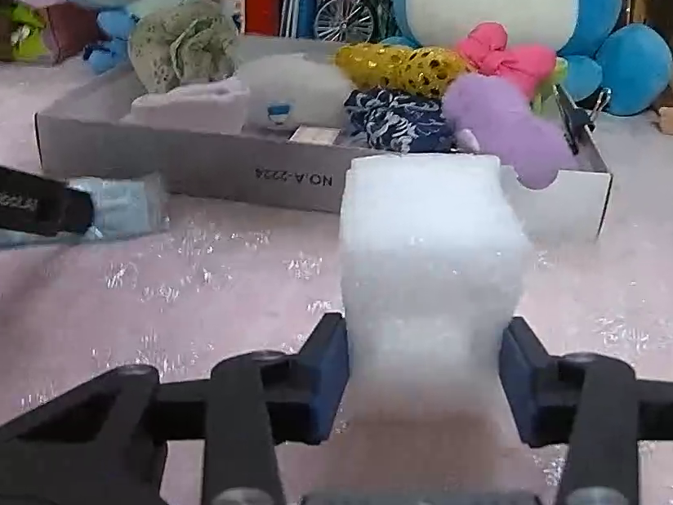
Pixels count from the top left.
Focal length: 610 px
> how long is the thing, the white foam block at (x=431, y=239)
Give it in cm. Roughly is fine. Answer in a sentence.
Tip to tip, the white foam block at (x=431, y=239) measures about 7 cm.
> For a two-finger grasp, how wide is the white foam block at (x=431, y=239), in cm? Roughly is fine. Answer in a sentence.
To grasp the white foam block at (x=431, y=239), the gripper must open about 4 cm.
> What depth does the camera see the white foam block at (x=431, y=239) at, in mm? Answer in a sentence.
The camera is separated from the white foam block at (x=431, y=239) by 126 mm.
